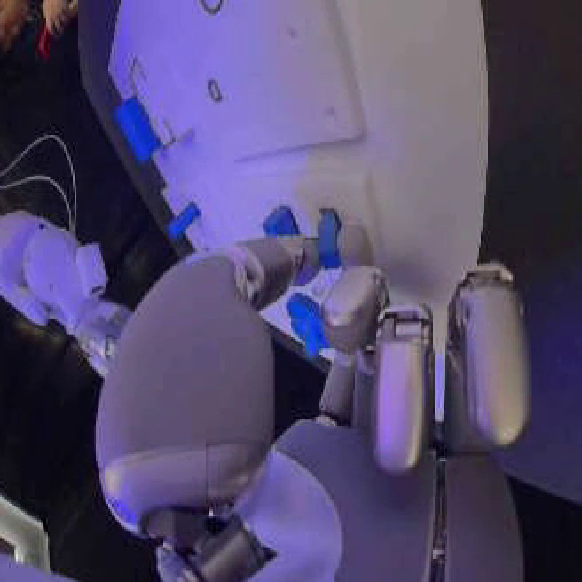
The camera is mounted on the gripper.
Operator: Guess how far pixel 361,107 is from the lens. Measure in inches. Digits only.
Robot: 3.4
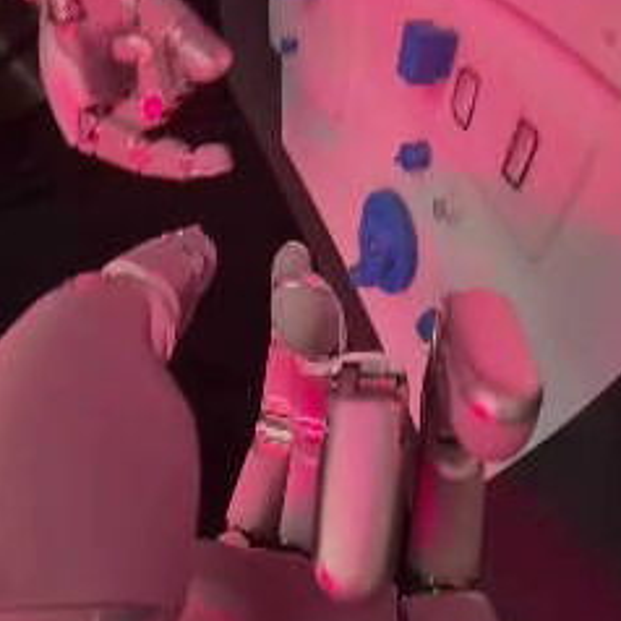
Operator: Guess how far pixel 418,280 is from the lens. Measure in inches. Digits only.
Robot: 9.7
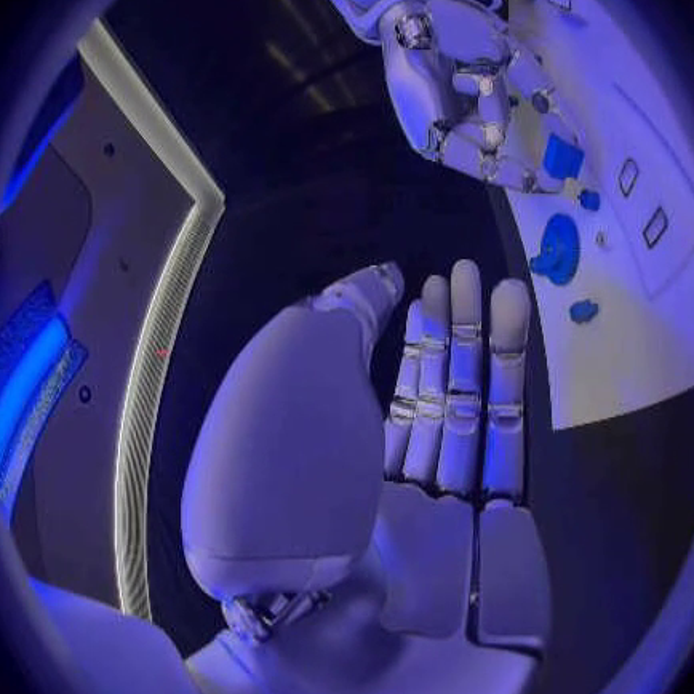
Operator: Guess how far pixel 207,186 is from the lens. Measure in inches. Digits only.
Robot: 61.0
